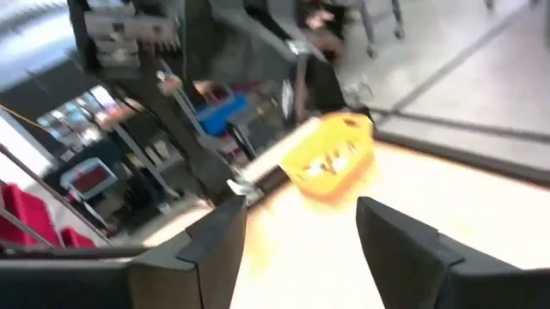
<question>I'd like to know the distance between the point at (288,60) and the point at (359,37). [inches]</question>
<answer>roughly 181.1 inches</answer>
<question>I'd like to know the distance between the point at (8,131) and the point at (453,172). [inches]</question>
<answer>roughly 162.4 inches</answer>
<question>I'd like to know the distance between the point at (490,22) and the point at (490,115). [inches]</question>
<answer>roughly 68.5 inches</answer>
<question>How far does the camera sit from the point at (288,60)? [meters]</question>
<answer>roughly 0.118 meters</answer>
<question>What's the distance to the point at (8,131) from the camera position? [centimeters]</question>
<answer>roughly 300.7 centimeters</answer>
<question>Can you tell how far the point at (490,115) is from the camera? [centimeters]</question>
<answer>roughly 182.4 centimeters</answer>
